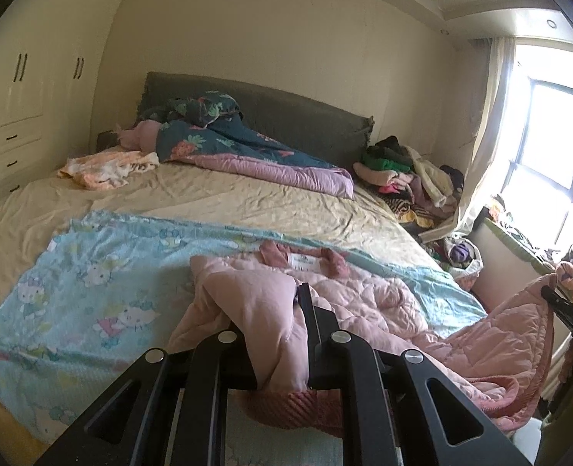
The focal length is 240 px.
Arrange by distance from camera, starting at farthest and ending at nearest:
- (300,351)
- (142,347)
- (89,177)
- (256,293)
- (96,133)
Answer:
1. (96,133)
2. (89,177)
3. (142,347)
4. (256,293)
5. (300,351)

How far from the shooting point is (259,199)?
1000 millimetres

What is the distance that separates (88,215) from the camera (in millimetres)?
525

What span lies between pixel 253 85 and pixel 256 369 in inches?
87.80

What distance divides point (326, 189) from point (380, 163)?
761mm

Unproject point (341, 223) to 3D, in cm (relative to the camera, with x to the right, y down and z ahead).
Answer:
(23.9, -4.3, 101.1)

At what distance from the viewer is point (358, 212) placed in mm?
1218

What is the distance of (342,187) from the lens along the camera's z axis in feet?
4.53

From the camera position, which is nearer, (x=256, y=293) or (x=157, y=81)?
(x=256, y=293)

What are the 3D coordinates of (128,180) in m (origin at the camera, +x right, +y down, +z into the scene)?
(-0.680, -0.230, 0.839)

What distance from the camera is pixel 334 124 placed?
1.94 meters

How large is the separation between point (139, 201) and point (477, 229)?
7.859 feet

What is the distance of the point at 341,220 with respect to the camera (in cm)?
104.3

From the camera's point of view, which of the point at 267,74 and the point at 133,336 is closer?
the point at 133,336

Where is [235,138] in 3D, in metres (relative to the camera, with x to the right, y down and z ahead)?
(-0.322, -0.597, 1.391)

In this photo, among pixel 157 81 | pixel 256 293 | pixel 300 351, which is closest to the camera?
pixel 300 351

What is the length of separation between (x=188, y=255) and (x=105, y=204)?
409 mm

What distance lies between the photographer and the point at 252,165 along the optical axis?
1235 millimetres

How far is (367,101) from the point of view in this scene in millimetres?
2050

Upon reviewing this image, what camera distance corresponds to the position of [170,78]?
157.7 cm

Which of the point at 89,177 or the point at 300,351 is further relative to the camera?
the point at 89,177

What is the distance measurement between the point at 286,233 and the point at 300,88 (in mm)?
1791

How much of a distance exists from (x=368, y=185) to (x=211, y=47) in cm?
193.4
